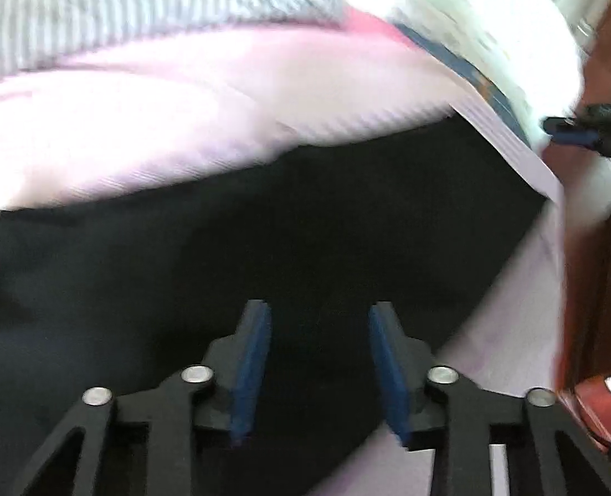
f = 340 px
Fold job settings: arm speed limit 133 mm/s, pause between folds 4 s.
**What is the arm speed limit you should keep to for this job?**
Your arm speed limit is 133 mm/s.

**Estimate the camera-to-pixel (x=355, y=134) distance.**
Approximately 13.5 inches

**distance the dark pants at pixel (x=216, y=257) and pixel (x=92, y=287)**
Approximately 3.4 inches

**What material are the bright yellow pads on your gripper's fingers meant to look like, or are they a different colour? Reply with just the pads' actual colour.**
Blue

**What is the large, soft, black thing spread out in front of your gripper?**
A dark piece of cloth, possibly pants.

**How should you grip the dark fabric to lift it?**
Pinch an edge gently and lift slowly.

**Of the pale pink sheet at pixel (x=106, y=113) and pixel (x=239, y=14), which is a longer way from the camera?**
Pixel (x=239, y=14)

